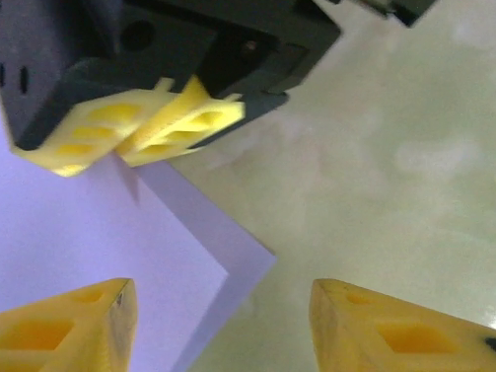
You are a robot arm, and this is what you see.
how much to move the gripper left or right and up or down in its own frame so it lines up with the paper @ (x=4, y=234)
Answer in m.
Move 0.089 m to the left and 0.032 m down.
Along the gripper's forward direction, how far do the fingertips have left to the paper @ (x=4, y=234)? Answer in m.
It's 0.050 m.
